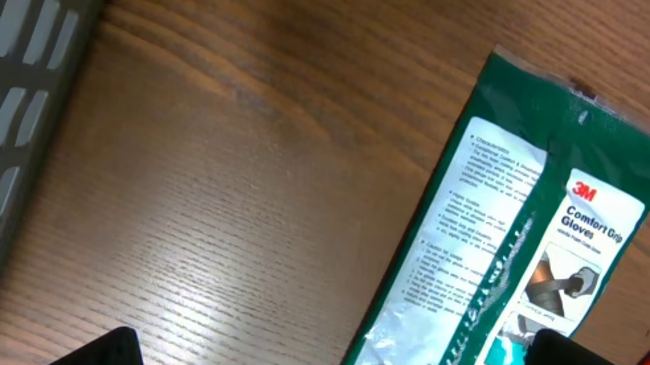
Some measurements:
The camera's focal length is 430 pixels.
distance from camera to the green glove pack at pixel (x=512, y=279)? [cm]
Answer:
Approximately 25.4 cm
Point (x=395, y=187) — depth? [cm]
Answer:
Approximately 25.7 cm
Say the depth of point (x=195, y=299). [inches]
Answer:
Approximately 9.9 in
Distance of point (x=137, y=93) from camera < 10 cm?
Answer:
No
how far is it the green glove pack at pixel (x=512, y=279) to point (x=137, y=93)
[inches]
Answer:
Approximately 9.5 in
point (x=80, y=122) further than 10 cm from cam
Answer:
Yes
